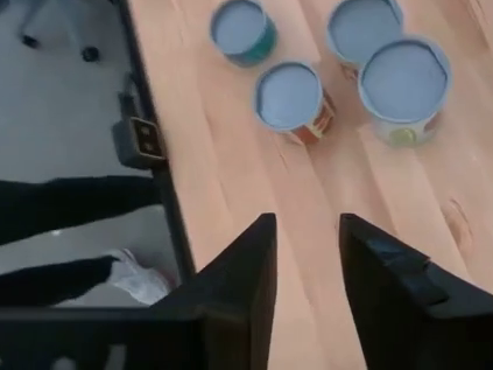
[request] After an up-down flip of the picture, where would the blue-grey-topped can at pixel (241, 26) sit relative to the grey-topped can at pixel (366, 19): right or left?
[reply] Left.
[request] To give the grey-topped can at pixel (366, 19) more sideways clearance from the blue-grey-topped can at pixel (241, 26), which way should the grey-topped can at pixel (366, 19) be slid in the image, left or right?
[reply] Right.
